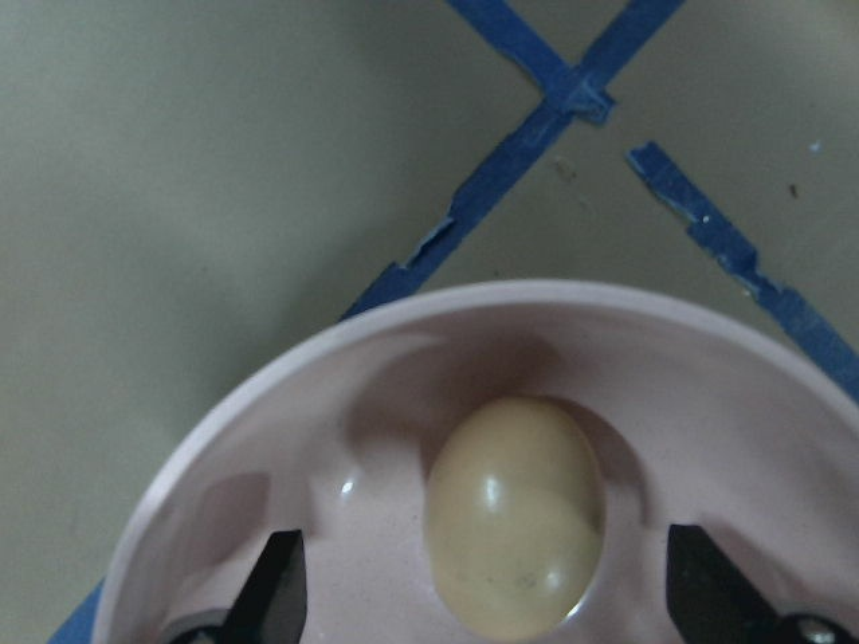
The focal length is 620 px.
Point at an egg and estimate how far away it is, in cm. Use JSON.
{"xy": [514, 489], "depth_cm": 13.8}
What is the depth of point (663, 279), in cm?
16.6
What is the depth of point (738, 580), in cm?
11.9
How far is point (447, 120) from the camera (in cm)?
15.9
